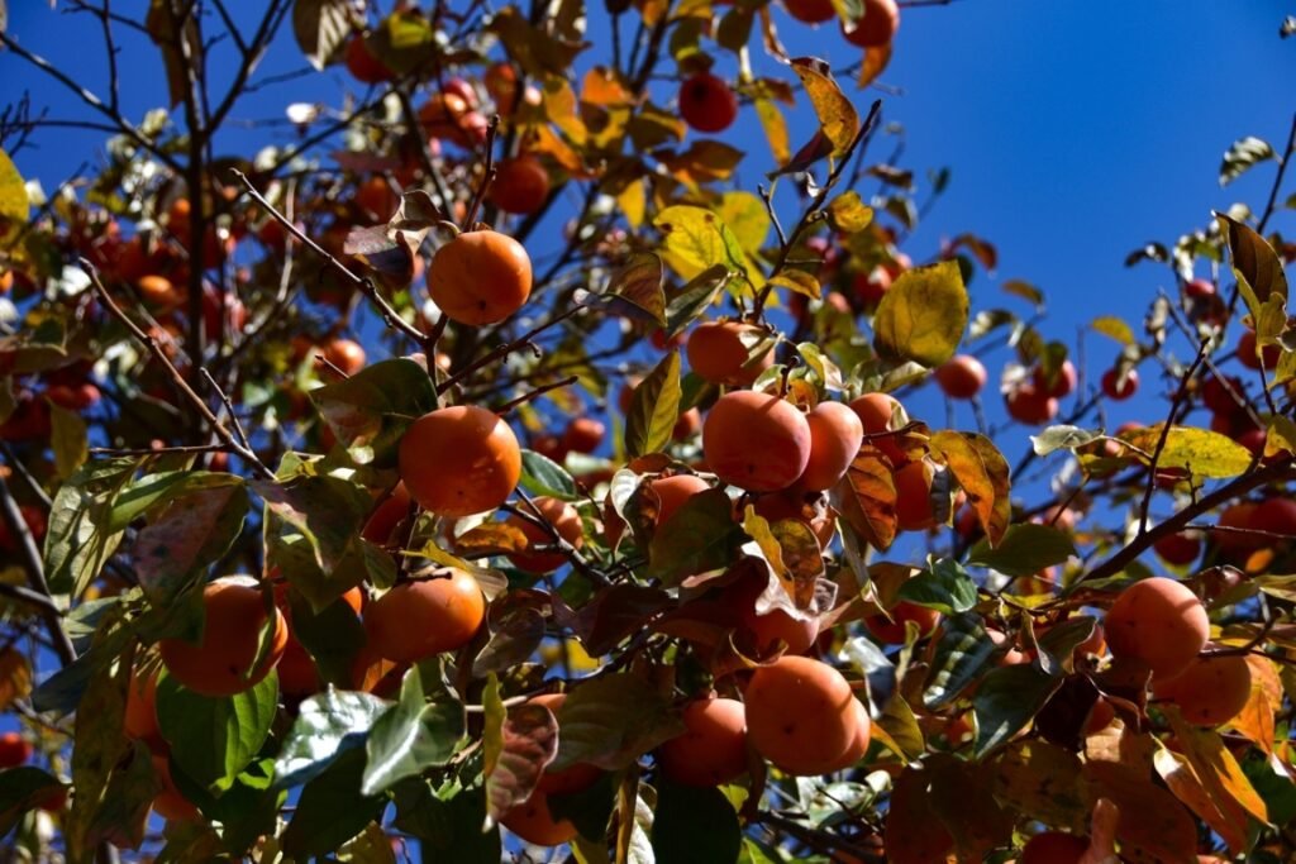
Question: From this photo, how wide is the green leaf at x=613, y=721?
(a) 13.3 cm (b) 6.5 cm
Answer: (b)

Question: length the ripe persimmon at x=227, y=641 please
(a) 19.1 cm (b) 6.4 cm (c) 11.1 cm (d) 3.7 cm
Answer: (b)

Question: how far the ripe persimmon at x=227, y=641 from the red-tinged leaf at x=1216, y=768
(a) 32.0 cm (b) 17.2 cm (c) 9.3 cm (d) 59.3 cm
Answer: (d)

Question: Range to the ripe persimmon at x=227, y=641?
(a) 21.0 cm (b) 99.4 cm (c) 45.7 cm
Answer: (b)

